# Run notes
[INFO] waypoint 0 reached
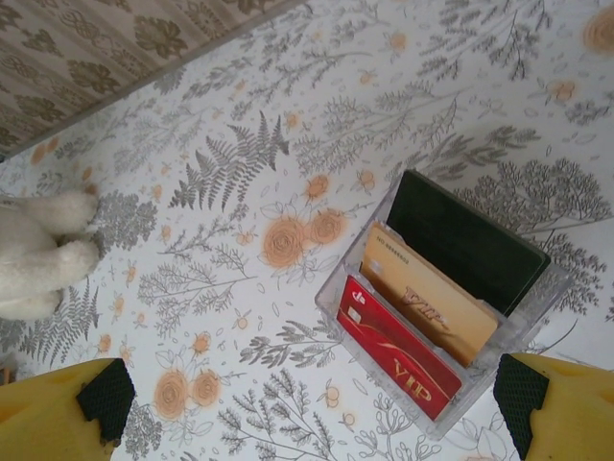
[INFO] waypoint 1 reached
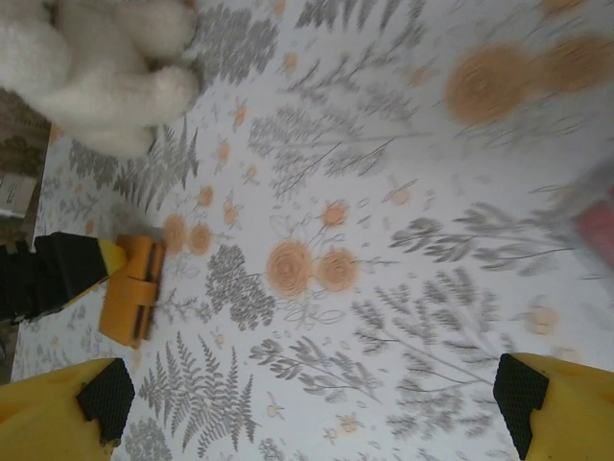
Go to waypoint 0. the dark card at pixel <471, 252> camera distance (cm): 19.7
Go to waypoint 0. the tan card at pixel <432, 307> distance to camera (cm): 21.1
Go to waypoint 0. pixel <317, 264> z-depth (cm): 30.5
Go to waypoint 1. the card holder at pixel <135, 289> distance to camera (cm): 35.0
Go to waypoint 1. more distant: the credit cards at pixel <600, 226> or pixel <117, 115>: pixel <117, 115>
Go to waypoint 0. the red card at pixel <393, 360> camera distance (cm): 23.0
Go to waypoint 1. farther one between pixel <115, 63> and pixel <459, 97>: pixel <115, 63>
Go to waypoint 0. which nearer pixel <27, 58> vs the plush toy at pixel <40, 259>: plush toy at pixel <40, 259>
